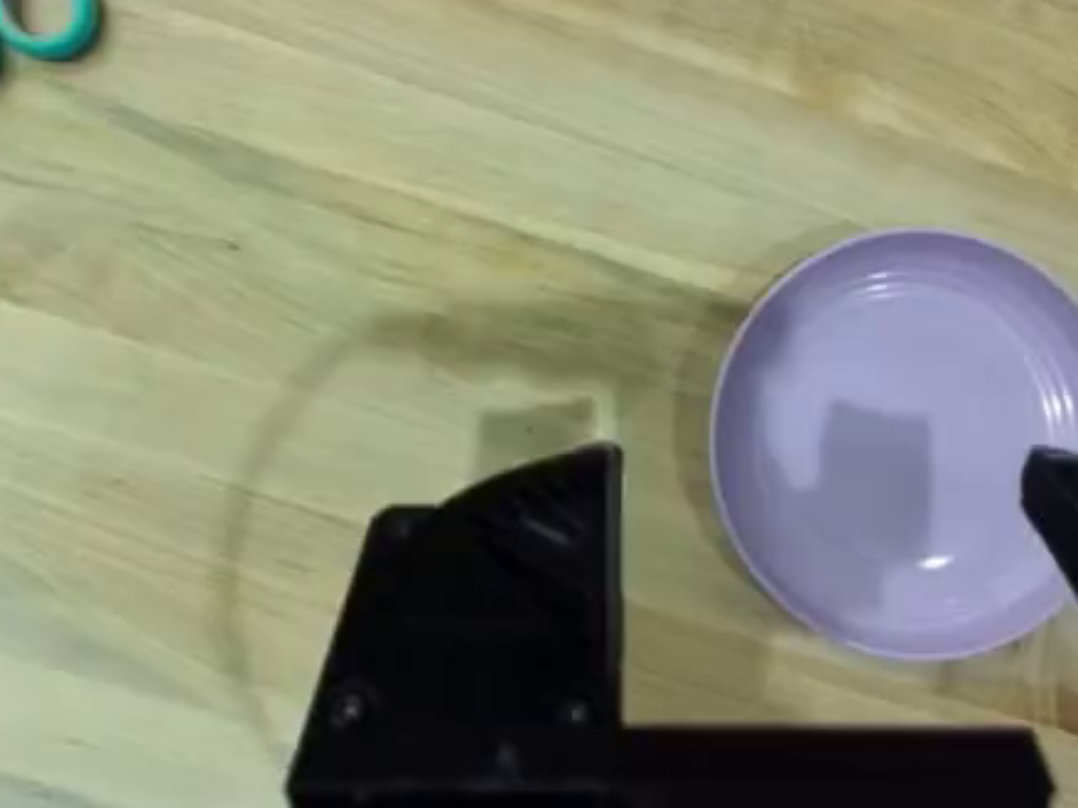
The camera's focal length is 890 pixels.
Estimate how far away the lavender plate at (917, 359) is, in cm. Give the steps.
Physical span ≈ 17.5 cm
Edge pixels: (825, 635), (998, 249)
Span in pixels = √((998 − 825)² + (635 − 249)²) = 423 px
Depth = focal length × physical span ÷ span in pixels = 890 × 17.5 ÷ 423 = 36.8 cm
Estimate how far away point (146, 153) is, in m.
0.38
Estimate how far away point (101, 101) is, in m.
0.38
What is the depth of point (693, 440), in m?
0.38
